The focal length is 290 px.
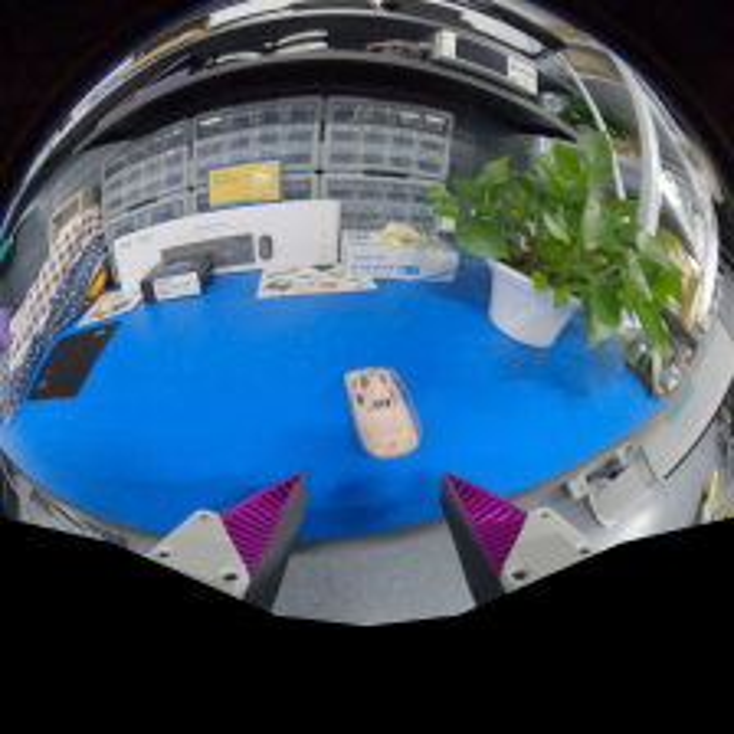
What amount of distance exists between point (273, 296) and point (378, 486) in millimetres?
365

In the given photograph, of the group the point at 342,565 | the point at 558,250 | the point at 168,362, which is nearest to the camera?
the point at 558,250

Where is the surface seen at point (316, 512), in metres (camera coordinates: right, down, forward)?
(-0.040, 0.113, 0.198)

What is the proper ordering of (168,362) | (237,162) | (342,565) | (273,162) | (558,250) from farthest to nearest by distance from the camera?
1. (342,565)
2. (237,162)
3. (273,162)
4. (168,362)
5. (558,250)

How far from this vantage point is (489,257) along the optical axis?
1.096ft

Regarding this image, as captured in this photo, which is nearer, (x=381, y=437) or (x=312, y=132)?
(x=381, y=437)

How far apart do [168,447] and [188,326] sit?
0.761 feet

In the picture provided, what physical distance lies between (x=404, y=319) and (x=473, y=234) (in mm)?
163

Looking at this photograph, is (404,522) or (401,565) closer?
(404,522)

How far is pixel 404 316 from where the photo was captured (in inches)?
17.04

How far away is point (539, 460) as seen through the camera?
9.51 inches

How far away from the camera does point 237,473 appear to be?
0.216 m

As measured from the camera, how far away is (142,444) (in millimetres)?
218

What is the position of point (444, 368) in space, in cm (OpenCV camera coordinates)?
(9.3, 0.3, 34.2)

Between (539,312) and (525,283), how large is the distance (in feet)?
0.215

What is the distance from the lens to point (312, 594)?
2.413 feet

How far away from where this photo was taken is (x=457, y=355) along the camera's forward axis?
36.4 cm

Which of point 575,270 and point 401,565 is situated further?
point 401,565

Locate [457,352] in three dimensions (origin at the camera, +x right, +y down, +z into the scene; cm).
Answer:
(11.9, -1.8, 37.0)

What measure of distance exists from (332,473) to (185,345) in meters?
0.283

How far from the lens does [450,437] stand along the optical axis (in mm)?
263

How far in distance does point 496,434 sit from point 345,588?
0.889 meters

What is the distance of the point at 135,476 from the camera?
18.8 cm
